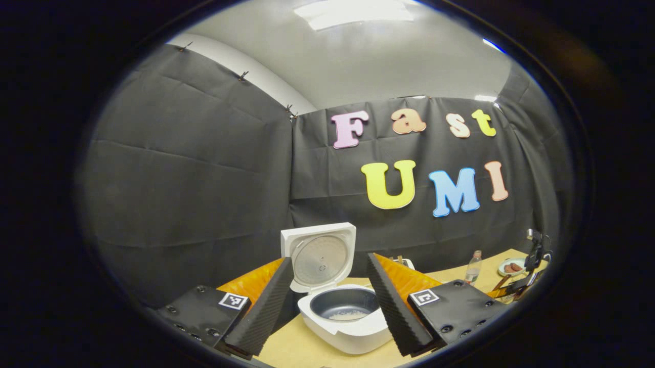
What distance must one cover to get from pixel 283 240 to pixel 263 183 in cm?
70.0

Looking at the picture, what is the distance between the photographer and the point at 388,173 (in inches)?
39.78

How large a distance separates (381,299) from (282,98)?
9.605ft

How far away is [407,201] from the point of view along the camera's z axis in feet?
2.99

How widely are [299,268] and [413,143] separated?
3.530 ft

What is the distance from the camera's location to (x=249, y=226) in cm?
84.8

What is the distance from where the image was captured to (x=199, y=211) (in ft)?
1.86

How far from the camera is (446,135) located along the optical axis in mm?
909

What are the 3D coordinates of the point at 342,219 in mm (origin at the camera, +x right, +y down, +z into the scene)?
(97, 252, 1036)

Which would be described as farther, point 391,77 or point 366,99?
point 366,99

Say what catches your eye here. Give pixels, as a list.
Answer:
- light panel (353, 13)
- pale ceiling (389, 66)

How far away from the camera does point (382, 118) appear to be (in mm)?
1144

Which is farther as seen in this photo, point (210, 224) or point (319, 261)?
point (210, 224)

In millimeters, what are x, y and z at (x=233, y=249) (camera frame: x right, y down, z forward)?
(-503, 388, 700)

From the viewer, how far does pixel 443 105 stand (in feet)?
3.16

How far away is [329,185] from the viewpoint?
1142 millimetres

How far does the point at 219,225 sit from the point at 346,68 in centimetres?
287.3

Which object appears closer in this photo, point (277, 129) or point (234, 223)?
point (234, 223)
